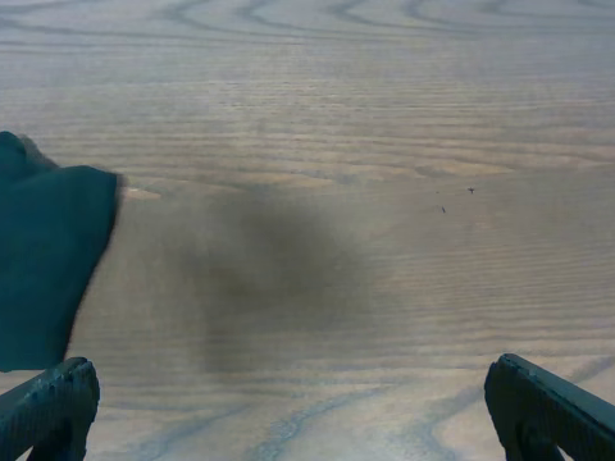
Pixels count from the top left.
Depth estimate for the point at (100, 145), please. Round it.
I'd estimate 39 centimeters.
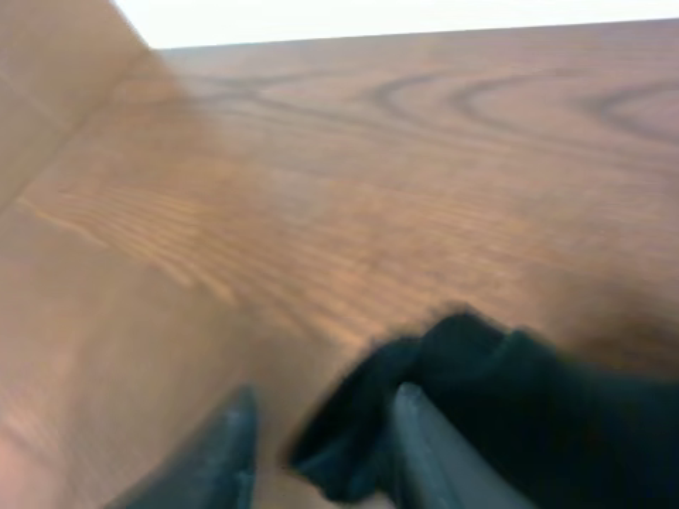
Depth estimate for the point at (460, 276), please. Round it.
I'd estimate 32 centimeters.
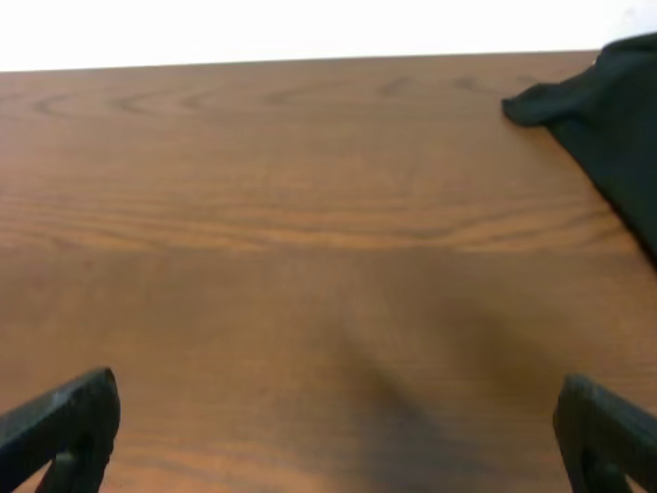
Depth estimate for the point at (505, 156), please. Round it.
I'd estimate 42 centimeters.
